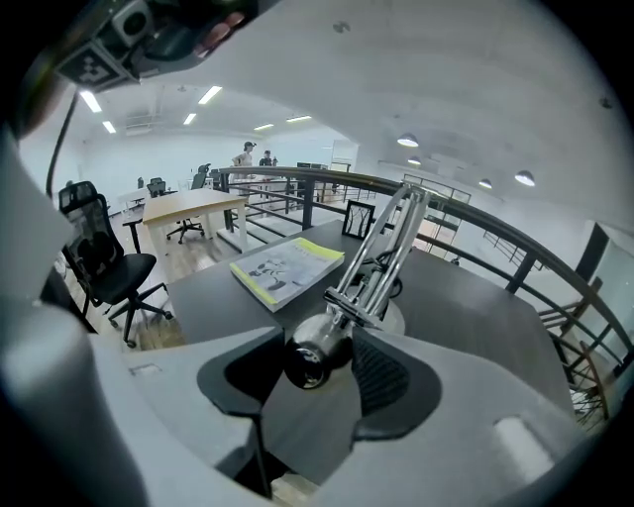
The spot at <435, 334> is at a depth of 24.7 centimeters.
The spot at <431, 322> is at a depth of 27.5 centimeters.
The spot at <408, 136> is at a depth of 257.1 centimeters.
The spot at <307, 172> is at a depth of 93.8 centimeters.
The spot at <185, 280> is at a depth of 28.9 centimeters.
The spot at <345, 133> is at a depth of 314.0 centimeters.
By my estimate, the spot at <328, 177> is 87.2 centimeters from the camera.
